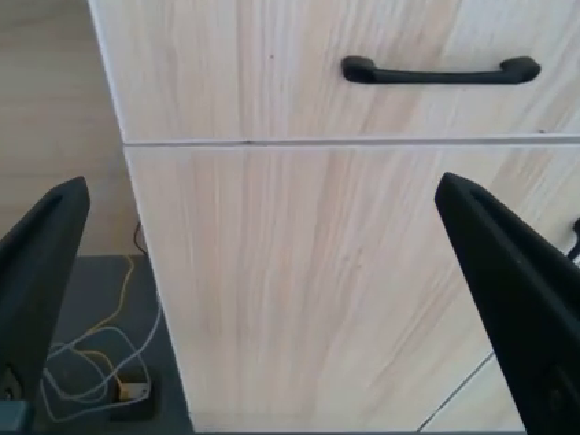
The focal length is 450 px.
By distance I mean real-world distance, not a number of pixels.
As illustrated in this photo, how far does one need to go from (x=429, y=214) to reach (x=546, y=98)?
154 mm

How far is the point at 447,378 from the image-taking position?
2.955ft

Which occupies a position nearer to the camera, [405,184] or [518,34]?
[518,34]

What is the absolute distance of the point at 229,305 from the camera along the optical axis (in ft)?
1.956

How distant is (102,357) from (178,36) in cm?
99.2

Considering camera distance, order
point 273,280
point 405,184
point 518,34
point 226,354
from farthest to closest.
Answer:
point 226,354
point 273,280
point 405,184
point 518,34

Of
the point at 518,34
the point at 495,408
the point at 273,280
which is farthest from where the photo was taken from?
the point at 495,408

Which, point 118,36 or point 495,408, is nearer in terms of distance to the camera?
point 118,36

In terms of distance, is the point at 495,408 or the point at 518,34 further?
the point at 495,408

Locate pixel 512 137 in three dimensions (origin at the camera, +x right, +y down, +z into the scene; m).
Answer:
(0.192, -0.069, 0.418)

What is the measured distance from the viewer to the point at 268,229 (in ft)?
1.579

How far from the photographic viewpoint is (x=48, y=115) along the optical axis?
0.884 m

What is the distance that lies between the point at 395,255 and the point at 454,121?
20.6 cm

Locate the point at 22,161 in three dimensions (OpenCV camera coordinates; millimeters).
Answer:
(-614, -129, 965)

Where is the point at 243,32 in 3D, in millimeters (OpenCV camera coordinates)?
(-31, -123, 295)

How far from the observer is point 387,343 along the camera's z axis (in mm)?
751

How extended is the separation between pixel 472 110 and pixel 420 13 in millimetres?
109

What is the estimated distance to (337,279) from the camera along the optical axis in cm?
58.3

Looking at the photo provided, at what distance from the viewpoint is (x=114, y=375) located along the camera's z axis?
3.445ft

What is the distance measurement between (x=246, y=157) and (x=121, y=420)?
875 millimetres

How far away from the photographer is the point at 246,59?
0.312m

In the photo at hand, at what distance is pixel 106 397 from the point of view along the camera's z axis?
1023mm

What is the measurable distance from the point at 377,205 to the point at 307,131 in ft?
0.440
